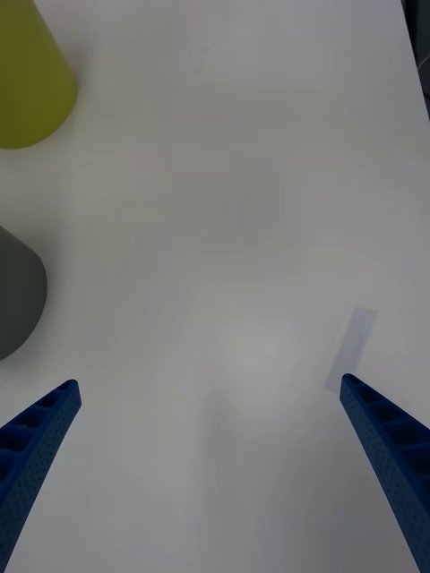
Which sits closer to the camera, the point at x=260, y=19 or the point at x=371, y=266, in this frame? Answer: The point at x=371, y=266
Given the strip at x=351, y=347 and the point at x=335, y=77, return the one farther from the camera. Answer: The point at x=335, y=77
how far behind the point at x=404, y=56, depth-wise, is the point at x=146, y=52? Answer: About 7.6cm
